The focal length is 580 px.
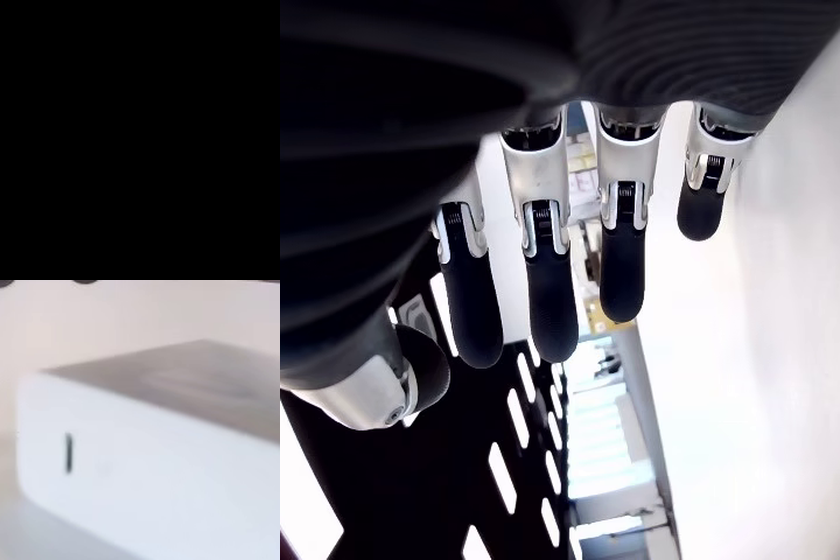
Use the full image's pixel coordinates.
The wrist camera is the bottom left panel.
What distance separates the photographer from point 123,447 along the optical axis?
9.2cm

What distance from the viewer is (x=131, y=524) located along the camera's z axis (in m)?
0.096

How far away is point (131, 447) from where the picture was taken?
91 mm

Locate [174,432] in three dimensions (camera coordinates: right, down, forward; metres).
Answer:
(0.005, 0.002, 0.085)

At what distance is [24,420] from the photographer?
106 millimetres

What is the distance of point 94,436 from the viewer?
95 mm

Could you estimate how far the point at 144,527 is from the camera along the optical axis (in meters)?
0.094

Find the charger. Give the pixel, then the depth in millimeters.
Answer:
(208, 462), 83 millimeters

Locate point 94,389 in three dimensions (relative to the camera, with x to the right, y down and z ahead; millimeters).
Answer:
(-7, -5, 94)

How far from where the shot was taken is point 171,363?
11.9 cm

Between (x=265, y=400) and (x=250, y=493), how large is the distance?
0.078 feet

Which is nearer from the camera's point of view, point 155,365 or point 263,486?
point 263,486

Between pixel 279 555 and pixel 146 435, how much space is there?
2.7 centimetres

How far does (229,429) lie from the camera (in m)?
0.081
